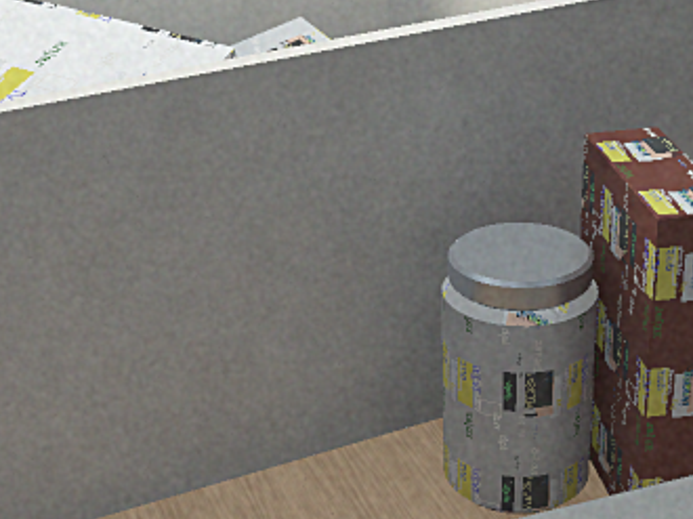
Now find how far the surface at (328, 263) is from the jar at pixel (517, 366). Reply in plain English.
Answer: Around 0.111m.
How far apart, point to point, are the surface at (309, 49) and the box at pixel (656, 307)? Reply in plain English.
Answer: My estimate is 0.195m.
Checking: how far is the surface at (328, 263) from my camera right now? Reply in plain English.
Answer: It's about 0.670m away.
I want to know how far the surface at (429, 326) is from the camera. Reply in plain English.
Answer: The depth is 0.713m.
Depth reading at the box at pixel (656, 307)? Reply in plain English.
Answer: It's roughly 0.584m from the lens.
